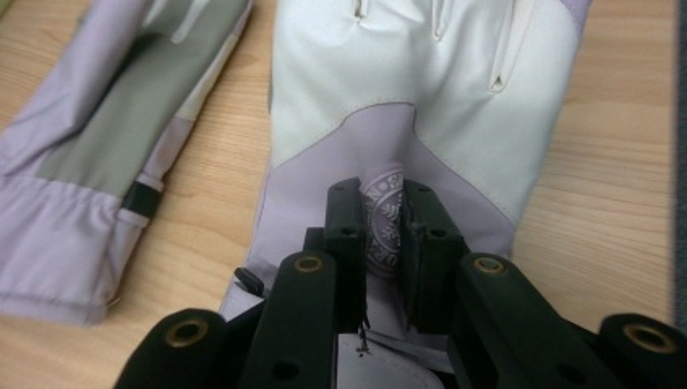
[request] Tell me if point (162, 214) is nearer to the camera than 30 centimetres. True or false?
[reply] true
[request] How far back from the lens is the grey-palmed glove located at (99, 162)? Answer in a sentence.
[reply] Seen from the camera, the grey-palmed glove located at (99, 162) lies at a depth of 18.0 centimetres.
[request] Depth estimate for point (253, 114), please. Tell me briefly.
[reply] Along the camera's viewing axis, point (253, 114) is 21.0 centimetres out.
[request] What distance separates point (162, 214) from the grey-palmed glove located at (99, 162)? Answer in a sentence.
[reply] Point (162, 214) and the grey-palmed glove located at (99, 162) are 4.1 centimetres apart.
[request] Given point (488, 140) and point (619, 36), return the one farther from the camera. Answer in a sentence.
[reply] Comparing point (488, 140) with point (619, 36), the object at greater depth is point (619, 36).
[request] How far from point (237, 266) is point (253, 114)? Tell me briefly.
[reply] From point (253, 114) to point (237, 266) it is 9.0 centimetres.
